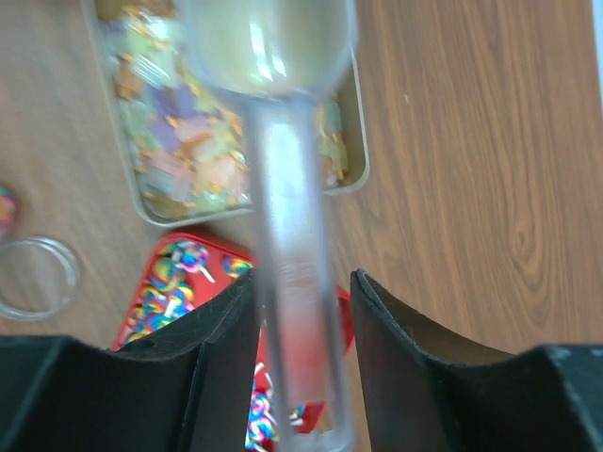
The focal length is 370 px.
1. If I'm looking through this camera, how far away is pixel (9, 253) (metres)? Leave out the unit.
0.290
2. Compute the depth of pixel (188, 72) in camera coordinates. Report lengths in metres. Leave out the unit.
0.302
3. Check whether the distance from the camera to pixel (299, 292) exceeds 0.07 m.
Yes
